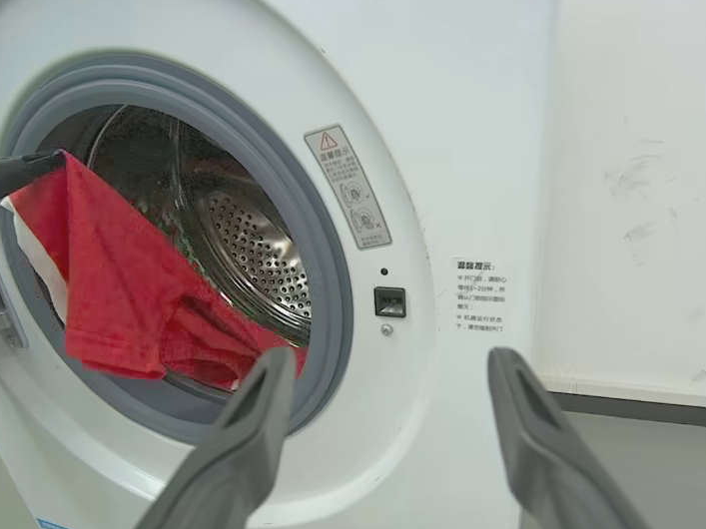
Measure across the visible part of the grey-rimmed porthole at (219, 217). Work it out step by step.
Actual size ≈ 28.8 cm
Endpoints: (63, 68), (350, 343)
Apparent size = √((350 - 63)² + (343 - 68)²) = 397 px
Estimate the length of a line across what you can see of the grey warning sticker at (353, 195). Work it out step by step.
Actual size ≈ 8.2 cm
Endpoints: (321, 129), (378, 245)
Apparent size = √((378 - 321)² + (245 - 129)²) = 129 px
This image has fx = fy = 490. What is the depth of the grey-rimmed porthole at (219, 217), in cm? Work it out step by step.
Distance from the camera = focal length × actual size / apparent size = 490 × 28.8 / 397 = 35.5 cm
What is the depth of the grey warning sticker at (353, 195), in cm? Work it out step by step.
Distance from the camera = focal length × actual size / apparent size = 490 × 8.2 / 129 = 31.1 cm
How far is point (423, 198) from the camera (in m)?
0.292
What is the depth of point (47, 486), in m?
0.590
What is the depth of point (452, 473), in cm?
38.1
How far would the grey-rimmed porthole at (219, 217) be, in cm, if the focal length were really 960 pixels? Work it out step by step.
Distance from the camera = focal length × actual size / apparent size = 960 × 28.8 / 397 = 69.6 cm
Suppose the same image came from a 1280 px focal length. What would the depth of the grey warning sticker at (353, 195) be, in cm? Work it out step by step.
Distance from the camera = focal length × actual size / apparent size = 1280 × 8.2 / 129 = 81.4 cm
